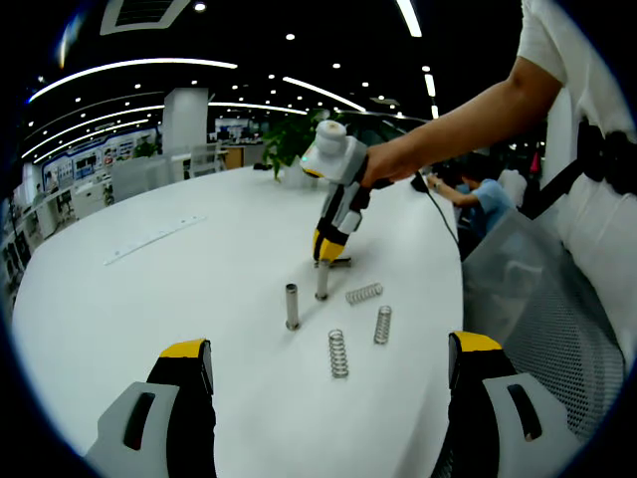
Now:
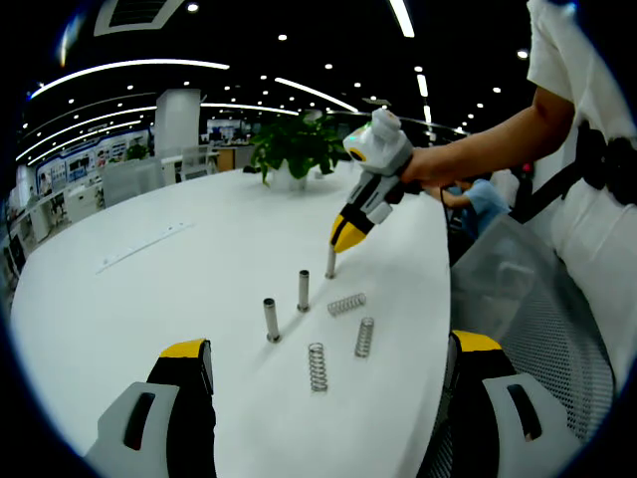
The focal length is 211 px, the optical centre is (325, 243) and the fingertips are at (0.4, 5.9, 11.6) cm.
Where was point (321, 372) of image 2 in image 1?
[342, 359]
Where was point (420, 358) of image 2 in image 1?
[436, 346]
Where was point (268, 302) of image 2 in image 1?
[290, 287]
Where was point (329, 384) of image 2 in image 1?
[350, 371]
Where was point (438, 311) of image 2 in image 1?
[451, 301]
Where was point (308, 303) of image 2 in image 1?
[326, 291]
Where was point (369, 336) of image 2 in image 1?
[388, 323]
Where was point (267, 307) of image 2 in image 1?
[289, 292]
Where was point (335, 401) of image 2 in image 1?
[353, 389]
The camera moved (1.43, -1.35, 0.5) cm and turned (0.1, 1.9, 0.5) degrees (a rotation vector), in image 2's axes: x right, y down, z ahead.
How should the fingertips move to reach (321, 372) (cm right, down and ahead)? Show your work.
In image 1: (342, 359)
Lens distortion: too large to triangulate
Estimated depth ~ 18.5 cm
Right of the camera ~ -0.4 cm
Down from the camera ~ 13.1 cm
From the fingertips = (right, down, depth) - fingertips = (-0.4, 13.1, 18.5) - (0.4, 5.9, 11.6) = (-0.8, 7.2, 6.9) cm
Is that point where the fingertips would close? no
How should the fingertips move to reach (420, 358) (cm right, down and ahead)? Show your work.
In image 1: (436, 346)
Lens distortion: too large to triangulate
Estimated depth ~ 20.4 cm
Right of the camera ~ 11.1 cm
Down from the camera ~ 13.4 cm
From the fingertips = (right, down, depth) - fingertips = (11.1, 13.4, 20.4) - (0.4, 5.9, 11.6) = (10.7, 7.5, 8.8) cm
Is that point where the fingertips would close? no
